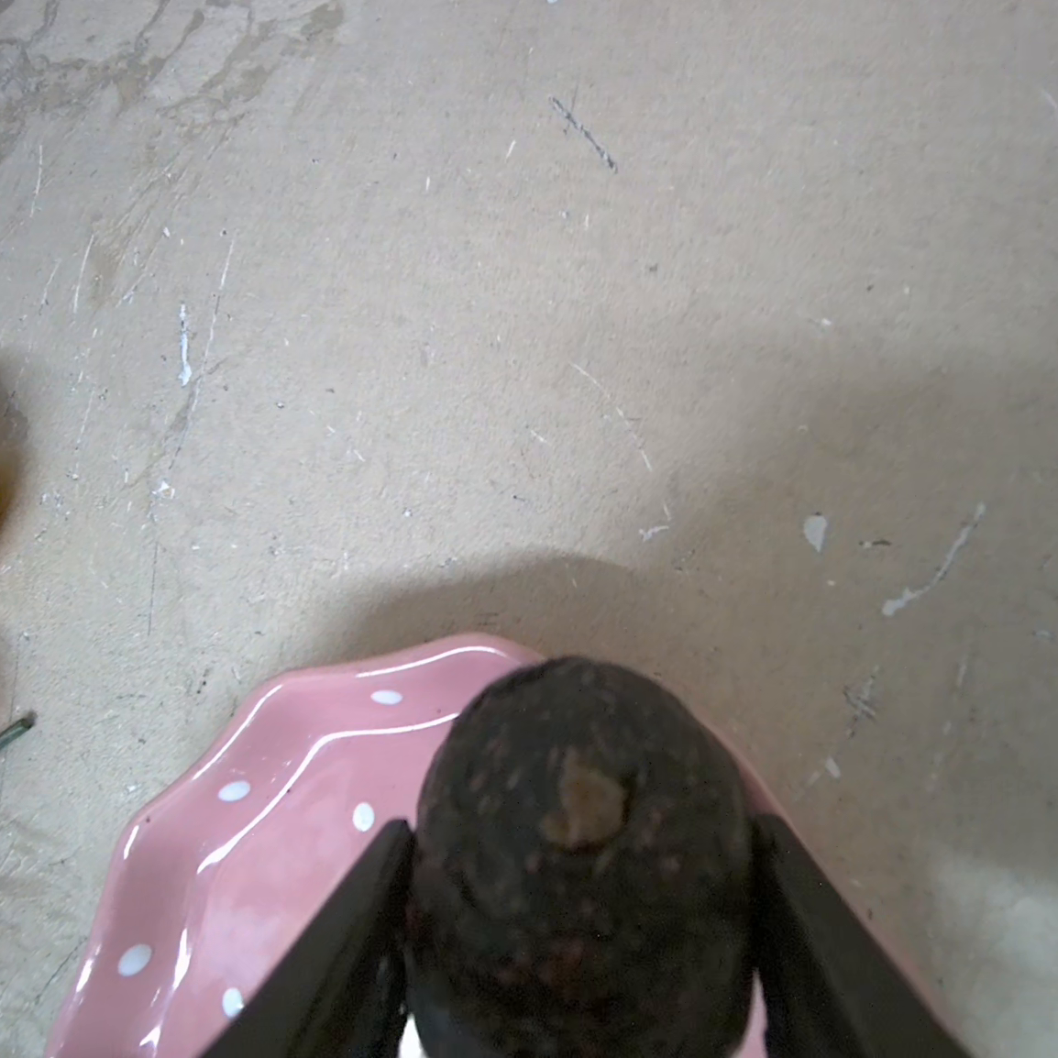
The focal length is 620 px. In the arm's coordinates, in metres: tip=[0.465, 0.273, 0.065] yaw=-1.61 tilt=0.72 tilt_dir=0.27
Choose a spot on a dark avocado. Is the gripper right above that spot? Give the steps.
Dark avocado: at (580, 864)
Spot straight below the gripper: (571, 858)
Offset right in the image ≈ 0.007 m
Offset up in the image ≈ 0.005 m
Image right, in the arm's axes = (cos(yaw), sin(yaw)) = (cos(-1.61), sin(-1.61)) = (-0.039, -0.999)
Image up, in the arm's axes = (-sin(yaw), cos(yaw)) = (0.999, -0.039)
Move = offset right × image right + offset up × image up = 0.007 × (-0.039, -0.999) + 0.005 × (0.999, -0.039) = (0.005, -0.007) m
New position = tip + move = (0.465, 0.273) + (0.005, -0.007) = (0.470, 0.266) m
Length of the move = √(0.005² + (-0.007)²) = 0.009 m
Lined up (within 0.02 m)? 0.009 < 0.02, so yes
